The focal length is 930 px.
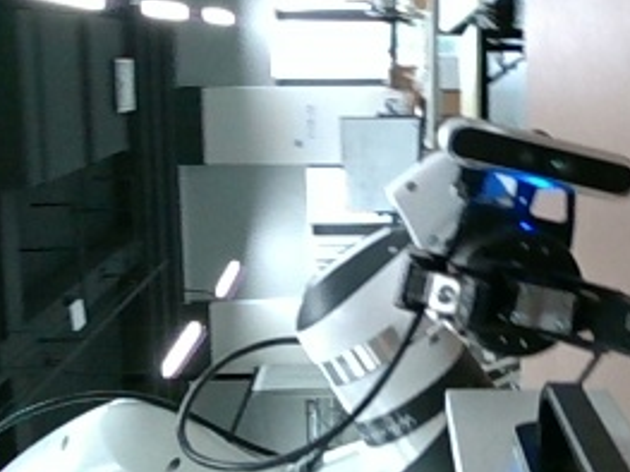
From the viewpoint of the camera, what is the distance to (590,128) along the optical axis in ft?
3.16

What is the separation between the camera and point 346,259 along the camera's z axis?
2.029 feet

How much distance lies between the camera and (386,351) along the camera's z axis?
589mm

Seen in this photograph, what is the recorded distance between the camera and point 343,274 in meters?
0.61

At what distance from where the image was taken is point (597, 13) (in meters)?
0.91

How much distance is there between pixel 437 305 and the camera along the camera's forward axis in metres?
0.48

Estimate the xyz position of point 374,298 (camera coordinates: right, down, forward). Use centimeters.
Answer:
(3.9, 3.9, 59.0)

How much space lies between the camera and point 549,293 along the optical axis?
45.4 cm

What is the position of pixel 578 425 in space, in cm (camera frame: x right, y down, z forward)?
(7.7, 5.6, 26.7)

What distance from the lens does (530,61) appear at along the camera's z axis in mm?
1339

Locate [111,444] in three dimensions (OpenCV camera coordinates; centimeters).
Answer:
(-15.0, 15.7, 74.9)

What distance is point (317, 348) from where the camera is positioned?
61.5 centimetres
